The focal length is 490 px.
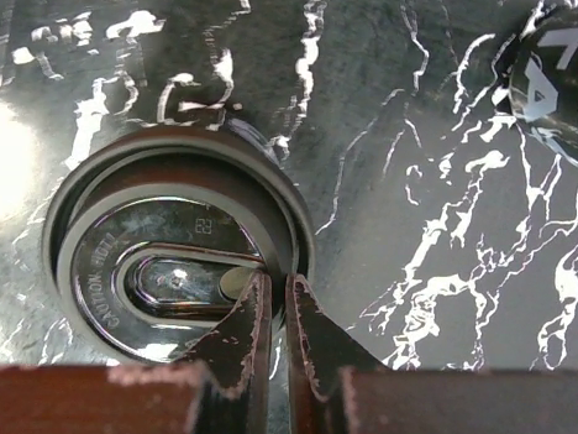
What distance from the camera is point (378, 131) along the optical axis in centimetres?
24.9

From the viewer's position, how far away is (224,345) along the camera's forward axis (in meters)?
0.089

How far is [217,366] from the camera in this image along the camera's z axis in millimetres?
79

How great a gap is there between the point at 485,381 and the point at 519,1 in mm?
249

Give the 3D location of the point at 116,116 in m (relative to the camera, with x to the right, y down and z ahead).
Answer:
(-0.083, -0.048, 0.232)

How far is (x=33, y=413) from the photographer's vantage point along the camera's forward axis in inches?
1.25

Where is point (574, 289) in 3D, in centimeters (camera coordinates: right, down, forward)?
(18.0, 4.6, 30.3)

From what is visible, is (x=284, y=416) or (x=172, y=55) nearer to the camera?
(x=172, y=55)

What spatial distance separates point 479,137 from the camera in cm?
25.7

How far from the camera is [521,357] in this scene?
0.320 meters

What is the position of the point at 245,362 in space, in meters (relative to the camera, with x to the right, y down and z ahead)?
(-0.008, 0.026, 0.085)

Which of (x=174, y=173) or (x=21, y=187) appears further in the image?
(x=21, y=187)

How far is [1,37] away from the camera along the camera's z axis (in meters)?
0.213

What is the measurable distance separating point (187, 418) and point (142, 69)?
210 millimetres

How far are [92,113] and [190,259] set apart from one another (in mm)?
123

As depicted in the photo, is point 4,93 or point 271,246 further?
point 4,93

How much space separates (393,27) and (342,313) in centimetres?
16.0

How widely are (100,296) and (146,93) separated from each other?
0.115 metres

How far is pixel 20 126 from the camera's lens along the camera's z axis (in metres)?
0.228

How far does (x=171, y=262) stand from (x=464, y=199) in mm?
183

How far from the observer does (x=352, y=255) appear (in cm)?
27.6

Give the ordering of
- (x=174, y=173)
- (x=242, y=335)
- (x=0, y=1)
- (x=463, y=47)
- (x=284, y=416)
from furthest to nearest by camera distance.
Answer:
(x=284, y=416), (x=463, y=47), (x=0, y=1), (x=174, y=173), (x=242, y=335)

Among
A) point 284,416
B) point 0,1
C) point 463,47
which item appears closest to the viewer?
point 0,1
